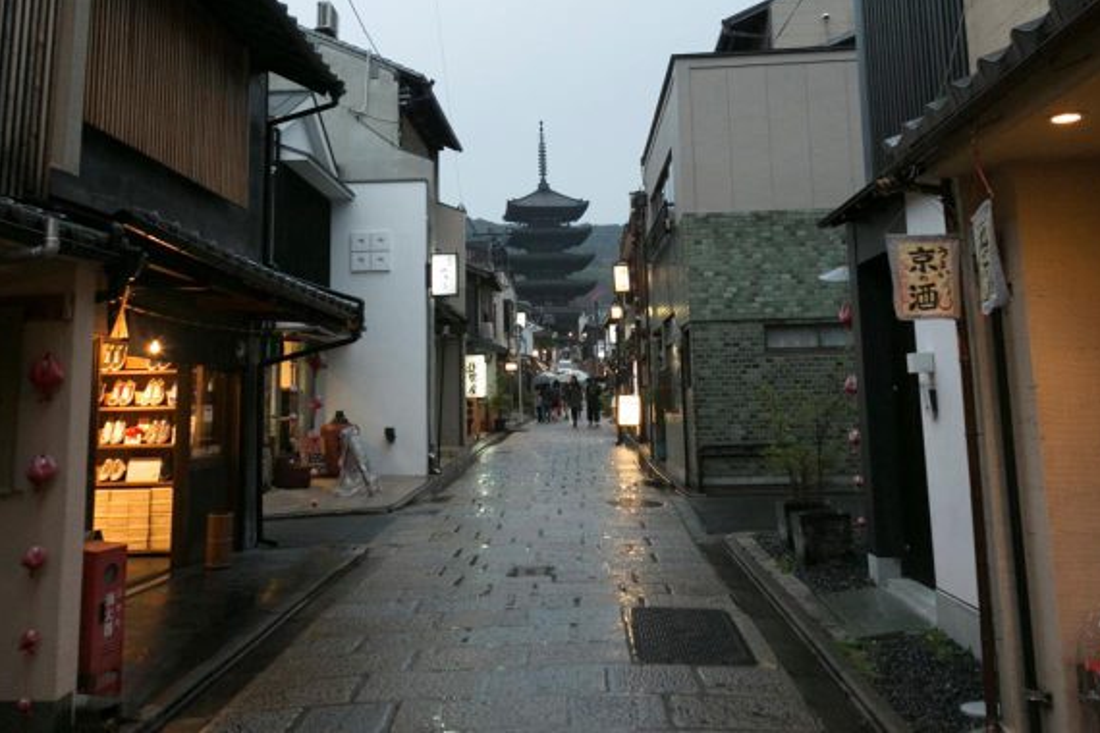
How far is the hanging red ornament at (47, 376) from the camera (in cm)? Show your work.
Edge pixels: (46, 352), (46, 401)
True size ~ 32.4 cm
Apparent size = 401 - 352 = 49 px
Focal length ~ 940 px
Distance = focal length * true size / apparent size = 940 * 32.4 / 49 = 621.6 cm
